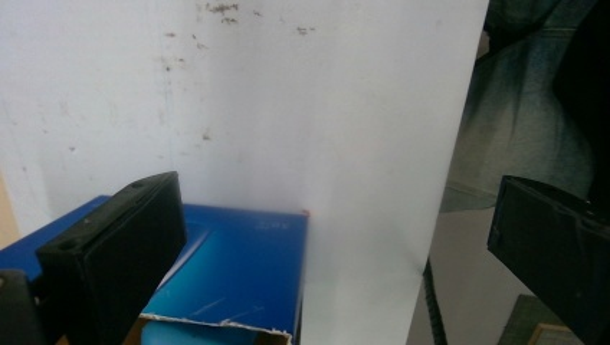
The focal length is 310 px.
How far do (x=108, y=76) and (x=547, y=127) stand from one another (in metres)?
0.514

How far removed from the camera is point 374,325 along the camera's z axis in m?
0.404

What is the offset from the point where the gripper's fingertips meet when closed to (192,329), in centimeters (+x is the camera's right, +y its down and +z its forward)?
(-8.8, 10.3, 10.1)

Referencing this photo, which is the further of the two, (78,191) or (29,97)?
(78,191)

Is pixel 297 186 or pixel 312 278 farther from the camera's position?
pixel 312 278

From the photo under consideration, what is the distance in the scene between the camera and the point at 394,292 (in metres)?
0.384

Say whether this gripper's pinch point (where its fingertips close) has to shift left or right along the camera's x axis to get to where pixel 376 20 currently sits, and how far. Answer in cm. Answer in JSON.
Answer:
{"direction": "right", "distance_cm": 5.5}

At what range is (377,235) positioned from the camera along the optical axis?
0.357m

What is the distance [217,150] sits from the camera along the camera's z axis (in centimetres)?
33.2

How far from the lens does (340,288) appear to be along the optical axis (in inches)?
15.21

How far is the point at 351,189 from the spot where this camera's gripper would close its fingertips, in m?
0.230

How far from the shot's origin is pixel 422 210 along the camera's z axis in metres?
0.344

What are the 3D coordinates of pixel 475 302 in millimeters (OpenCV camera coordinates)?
(650, 495, 1169)

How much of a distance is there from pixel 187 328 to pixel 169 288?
3.2 cm

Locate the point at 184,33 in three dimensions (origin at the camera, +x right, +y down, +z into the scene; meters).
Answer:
(-0.112, -0.131, 0.293)

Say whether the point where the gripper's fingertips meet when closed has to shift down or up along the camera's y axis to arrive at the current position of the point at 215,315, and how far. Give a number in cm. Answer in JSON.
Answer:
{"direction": "down", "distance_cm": 8.9}

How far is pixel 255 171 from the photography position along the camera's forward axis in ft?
1.108

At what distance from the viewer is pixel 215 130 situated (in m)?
0.324

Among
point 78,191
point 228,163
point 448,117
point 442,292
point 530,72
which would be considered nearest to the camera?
point 448,117

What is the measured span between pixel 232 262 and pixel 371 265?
0.183m

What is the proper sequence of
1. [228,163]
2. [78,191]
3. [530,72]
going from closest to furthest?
1. [228,163]
2. [78,191]
3. [530,72]

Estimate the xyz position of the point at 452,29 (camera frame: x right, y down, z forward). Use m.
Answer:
(0.134, -0.129, 0.279)

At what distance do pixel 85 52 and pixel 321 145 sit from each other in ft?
0.825

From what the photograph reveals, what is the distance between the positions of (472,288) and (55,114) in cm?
130.8

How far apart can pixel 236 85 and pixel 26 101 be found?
0.743 ft

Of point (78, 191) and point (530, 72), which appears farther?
point (530, 72)

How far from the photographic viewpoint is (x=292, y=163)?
0.332 metres
